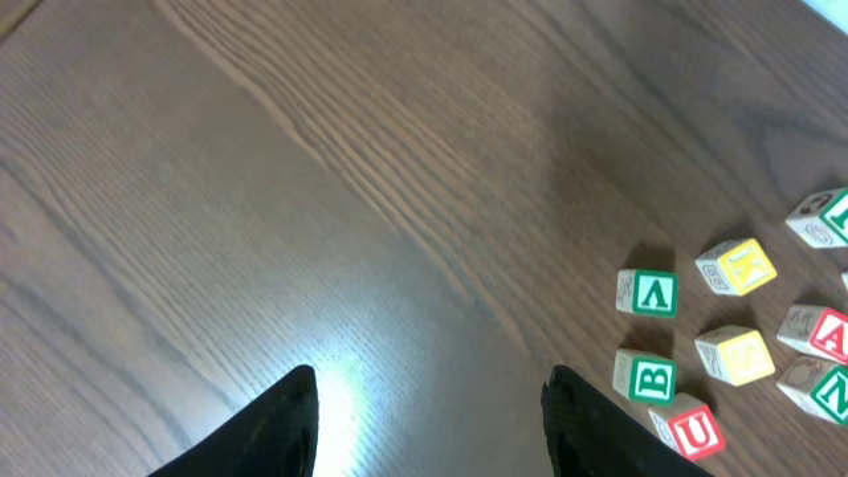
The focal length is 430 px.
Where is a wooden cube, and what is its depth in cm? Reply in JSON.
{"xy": [814, 329], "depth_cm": 28.9}
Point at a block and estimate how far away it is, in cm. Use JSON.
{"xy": [732, 346], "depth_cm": 29.0}
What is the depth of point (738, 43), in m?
0.336
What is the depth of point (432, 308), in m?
0.335
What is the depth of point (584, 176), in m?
0.336
